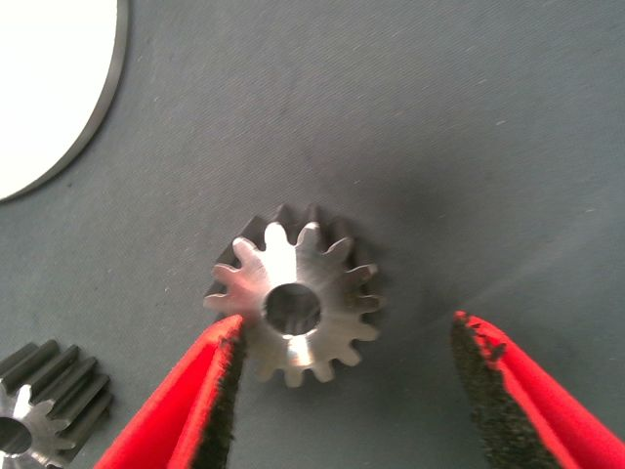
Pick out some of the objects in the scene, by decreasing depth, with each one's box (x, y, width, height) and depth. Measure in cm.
silver metal gear: [0, 341, 112, 128], 11.9 cm
white round disc: [0, 0, 128, 200], 11.0 cm
silver metal gear: [205, 216, 176, 171], 11.0 cm

